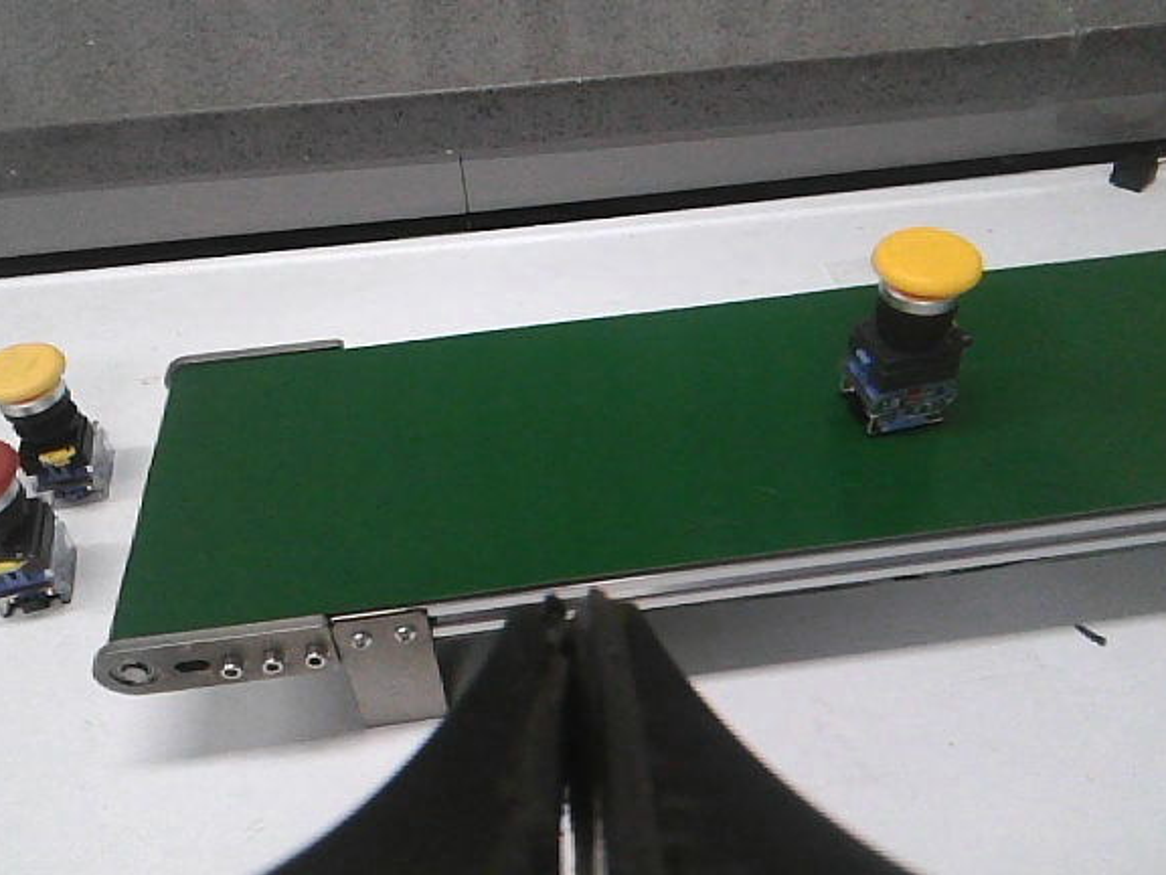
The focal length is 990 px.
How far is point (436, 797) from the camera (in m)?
0.07
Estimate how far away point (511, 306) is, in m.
0.58
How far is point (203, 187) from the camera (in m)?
0.60
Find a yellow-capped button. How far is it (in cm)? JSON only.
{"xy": [924, 262], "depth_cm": 35.8}
